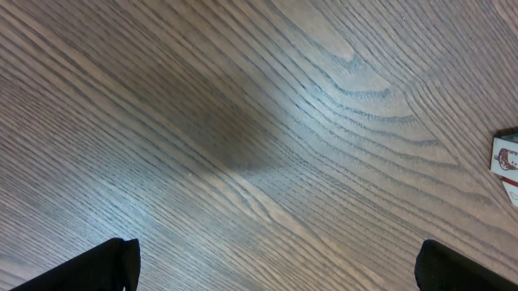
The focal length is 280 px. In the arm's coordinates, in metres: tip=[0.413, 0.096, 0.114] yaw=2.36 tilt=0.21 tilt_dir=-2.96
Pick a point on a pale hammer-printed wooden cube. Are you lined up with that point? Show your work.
Pale hammer-printed wooden cube: pixel (516, 164)
Spot straight below the gripper: (246, 155)
Offset right in the picture ≈ 0.204 m
Offset up in the picture ≈ -0.004 m
Picture right, in the arm's axes = (cos(yaw), sin(yaw)) = (cos(2.36), sin(2.36)) = (-0.710, 0.704)
Picture up, in the arm's axes = (-sin(yaw), cos(yaw)) = (-0.704, -0.710)
Move = offset right × picture right + offset up × picture up = 0.204 × (-0.710, 0.704) + (-0.004) × (-0.704, -0.710) = (-0.142, 0.146) m
Target = tip + move = (0.413, 0.096) + (-0.142, 0.146) = (0.271, 0.242) m
Length of the move = √((-0.142)² + 0.146²) = 0.204 m
Lined up (within 0.02 m)? 0.204 ≥ 0.02, so no
